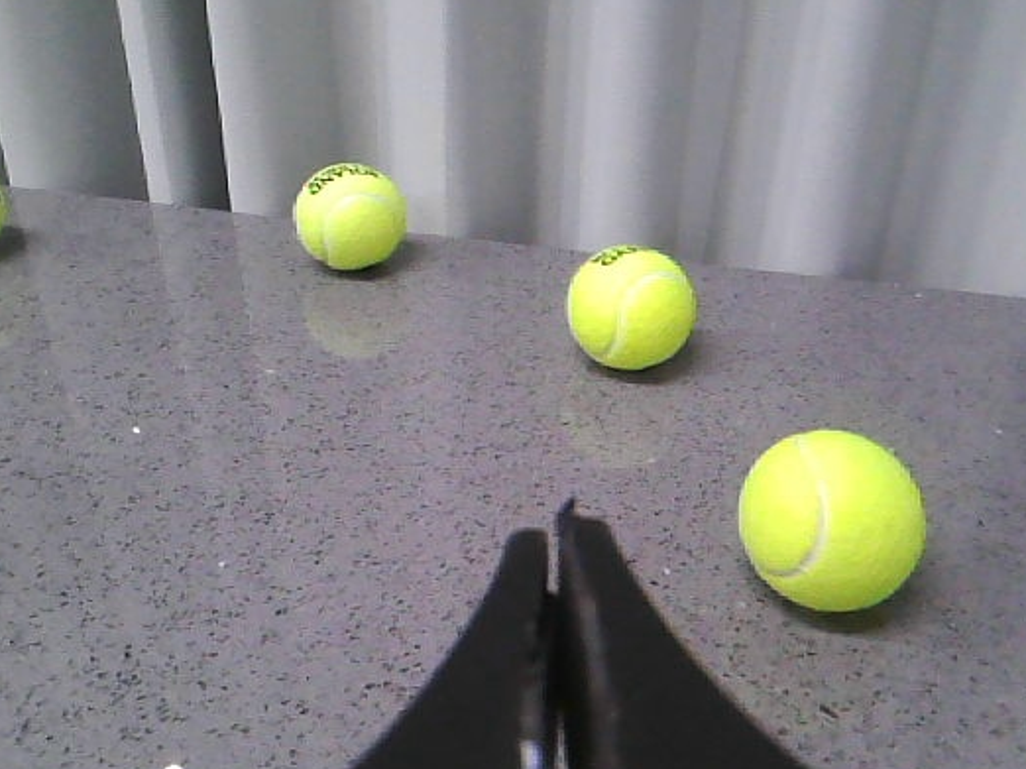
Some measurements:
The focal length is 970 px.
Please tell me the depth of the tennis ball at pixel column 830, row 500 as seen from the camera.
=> 13.6in
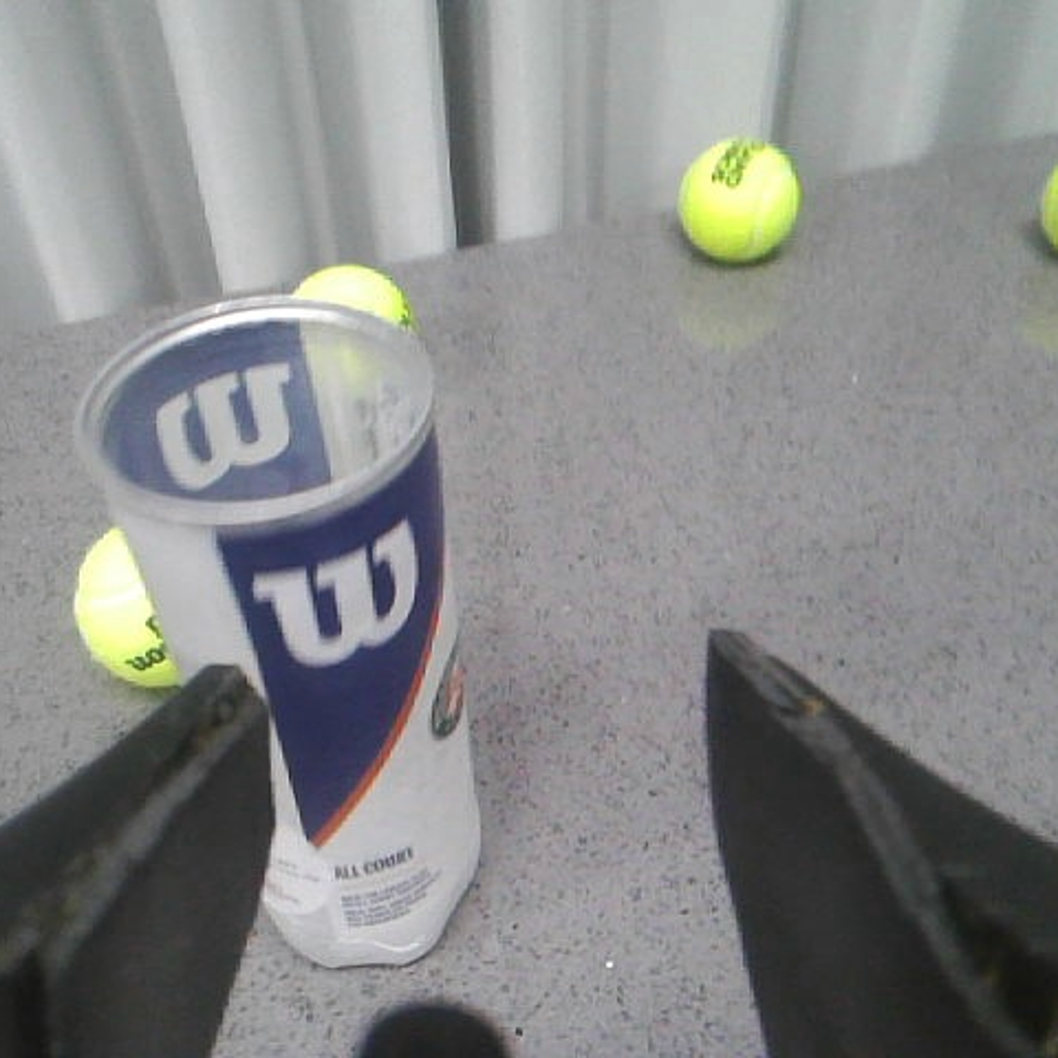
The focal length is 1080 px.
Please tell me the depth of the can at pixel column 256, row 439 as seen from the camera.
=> 10.6in
